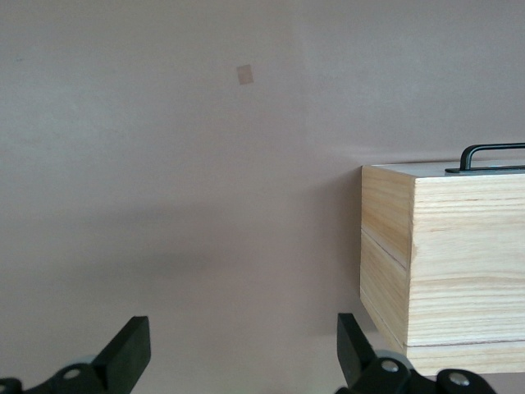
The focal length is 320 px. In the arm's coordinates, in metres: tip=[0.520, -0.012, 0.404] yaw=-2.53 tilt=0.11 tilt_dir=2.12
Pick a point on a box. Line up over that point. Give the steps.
Box: pixel (458, 271)
Spot straight below the gripper: (260, 191)
Gap right in the image ~ 0.239 m
Gap up in the image ~ -0.069 m
Image right, in the arm's axes = (cos(yaw), sin(yaw)) = (cos(-2.53), sin(-2.53)) = (-0.819, -0.574)
Image up, in the arm's axes = (-sin(yaw), cos(yaw)) = (0.574, -0.819)
Move = gap right * image right + gap up * image up = 0.239 * (-0.819, -0.574) + (-0.069) * (0.574, -0.819) = (-0.235, -0.081) m
New position = tip + move = (0.520, -0.012) + (-0.235, -0.081) = (0.285, -0.093) m
Distance to move = sqrt((-0.235)**2 + (-0.081)**2) = 0.249 m
Lined up to begin with (within 0.02 m)? 0.249 >= 0.02, so no
